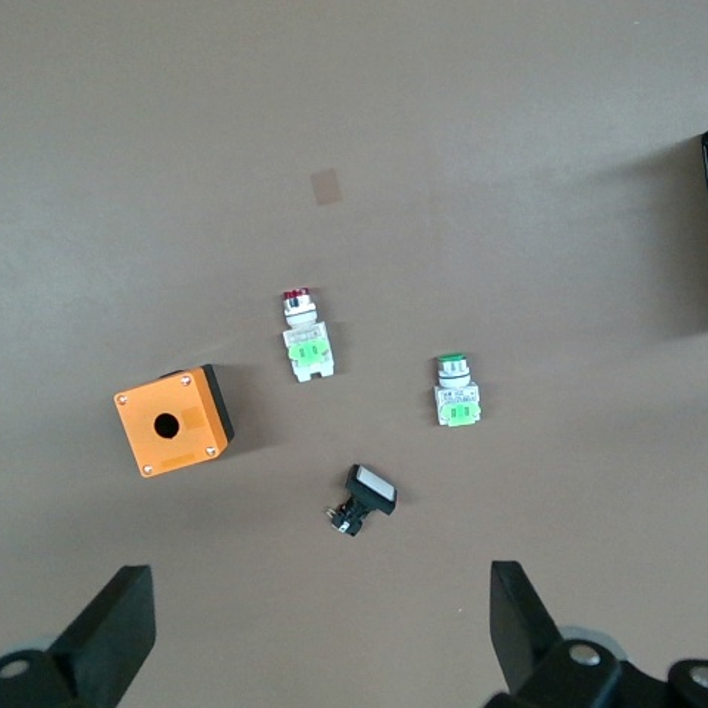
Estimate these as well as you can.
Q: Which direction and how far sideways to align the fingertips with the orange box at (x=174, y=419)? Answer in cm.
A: 15.2 centimeters left.
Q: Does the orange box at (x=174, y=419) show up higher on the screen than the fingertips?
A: Yes.
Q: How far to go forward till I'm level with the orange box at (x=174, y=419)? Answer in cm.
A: 33.1 centimeters.
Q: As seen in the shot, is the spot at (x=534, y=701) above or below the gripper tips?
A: Below.
